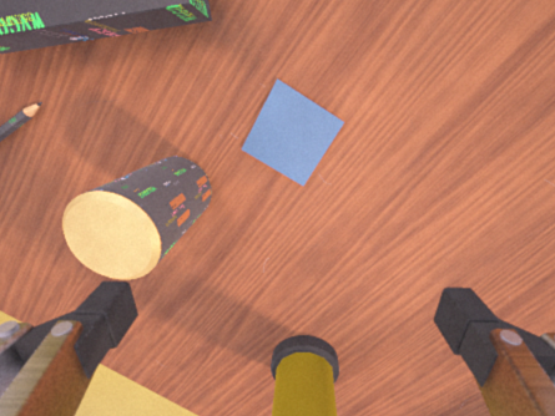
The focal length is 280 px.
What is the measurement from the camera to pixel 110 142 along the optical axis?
29.1cm

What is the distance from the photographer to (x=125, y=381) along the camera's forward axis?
174.7 cm

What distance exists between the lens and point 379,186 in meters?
0.282

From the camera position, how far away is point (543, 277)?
0.985ft

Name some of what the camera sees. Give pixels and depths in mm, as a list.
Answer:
- tile (291, 133): 266 mm
- can (136, 217): 179 mm
- pencil (6, 128): 286 mm

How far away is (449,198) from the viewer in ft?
0.917

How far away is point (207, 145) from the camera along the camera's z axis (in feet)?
0.928

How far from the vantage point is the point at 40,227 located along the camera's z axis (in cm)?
33.4

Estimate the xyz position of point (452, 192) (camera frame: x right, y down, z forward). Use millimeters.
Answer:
(172, -14, 277)

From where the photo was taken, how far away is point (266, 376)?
392 mm

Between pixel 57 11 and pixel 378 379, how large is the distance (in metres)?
0.504

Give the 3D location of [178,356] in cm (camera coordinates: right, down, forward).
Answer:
(-13.9, 21.3, 39.2)
